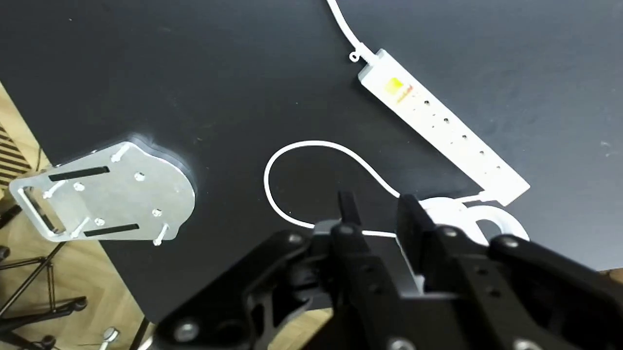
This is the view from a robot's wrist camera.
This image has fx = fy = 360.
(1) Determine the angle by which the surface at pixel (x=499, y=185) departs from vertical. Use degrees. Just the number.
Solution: 87
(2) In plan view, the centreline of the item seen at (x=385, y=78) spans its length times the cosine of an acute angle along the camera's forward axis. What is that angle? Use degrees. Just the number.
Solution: 46
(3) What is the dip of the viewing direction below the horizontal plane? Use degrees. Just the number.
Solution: 60
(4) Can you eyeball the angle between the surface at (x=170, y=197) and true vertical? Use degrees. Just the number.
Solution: 89
